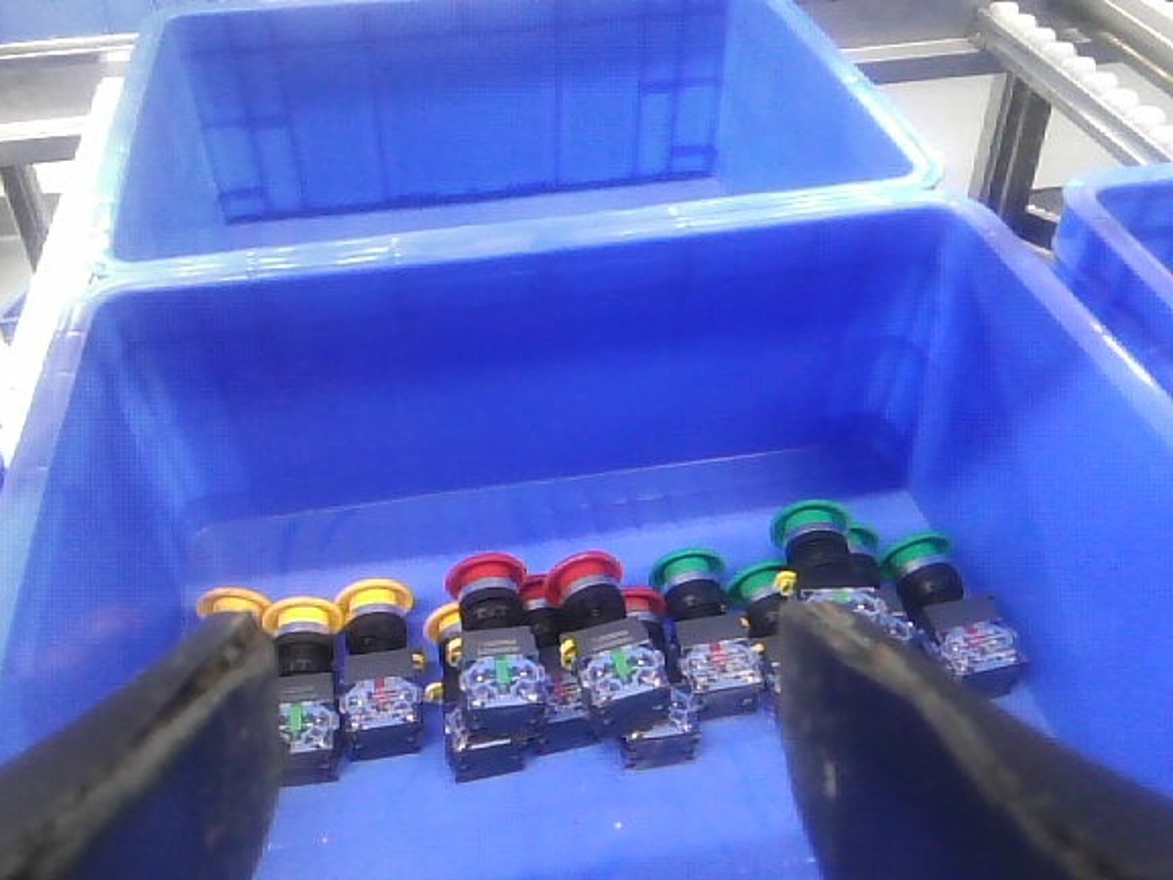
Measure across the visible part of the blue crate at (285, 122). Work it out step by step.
Physical size ≈ 43.1 cm
Opposite edges: (110, 139), (863, 77)
Size in the image = sqrt((863 - 110)^2 + (139 - 77)^2) = 756 px
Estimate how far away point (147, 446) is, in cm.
47.7
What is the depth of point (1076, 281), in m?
0.48
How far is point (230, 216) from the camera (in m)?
0.76
